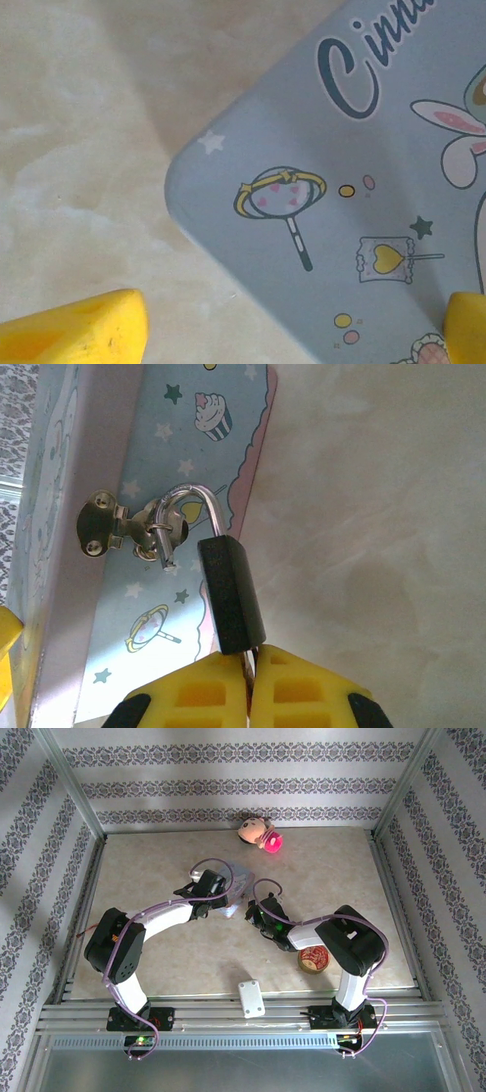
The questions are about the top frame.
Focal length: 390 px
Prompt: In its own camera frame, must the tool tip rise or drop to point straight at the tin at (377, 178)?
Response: Up

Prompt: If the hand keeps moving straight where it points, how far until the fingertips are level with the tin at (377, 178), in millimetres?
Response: 21 mm

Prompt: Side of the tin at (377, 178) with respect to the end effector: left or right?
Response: Right

